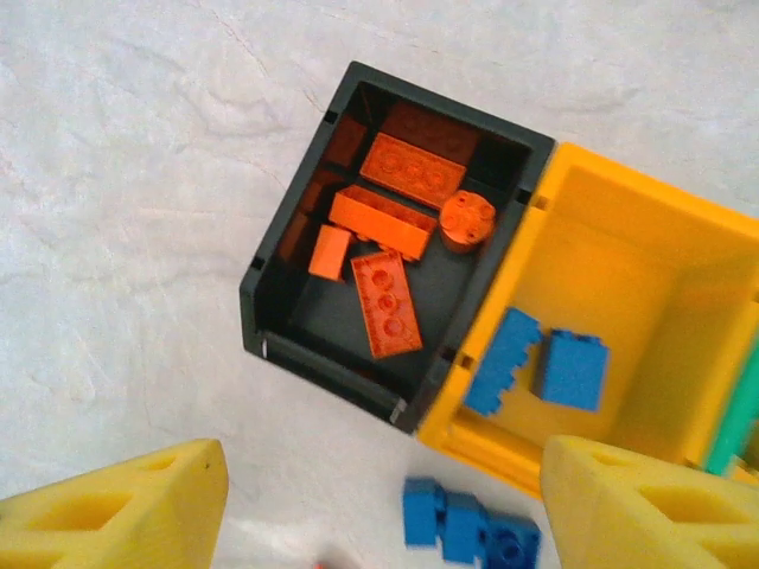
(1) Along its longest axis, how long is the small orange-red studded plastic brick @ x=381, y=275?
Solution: About 6.5 cm.
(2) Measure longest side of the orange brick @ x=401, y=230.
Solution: About 6.3 cm.
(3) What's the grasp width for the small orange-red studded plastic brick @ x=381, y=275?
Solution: About 3.2 cm.
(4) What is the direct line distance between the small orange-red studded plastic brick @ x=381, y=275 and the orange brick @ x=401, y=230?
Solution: About 3.3 cm.
